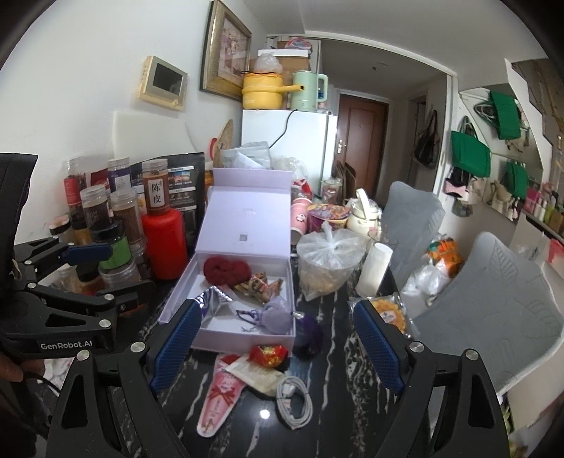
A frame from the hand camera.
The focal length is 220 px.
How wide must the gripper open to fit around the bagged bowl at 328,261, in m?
0.128
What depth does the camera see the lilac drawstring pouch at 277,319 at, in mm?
340
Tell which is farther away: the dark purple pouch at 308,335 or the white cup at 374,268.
white cup
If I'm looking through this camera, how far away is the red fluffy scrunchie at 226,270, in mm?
450
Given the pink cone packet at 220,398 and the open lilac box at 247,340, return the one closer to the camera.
pink cone packet
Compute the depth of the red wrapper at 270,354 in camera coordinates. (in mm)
286
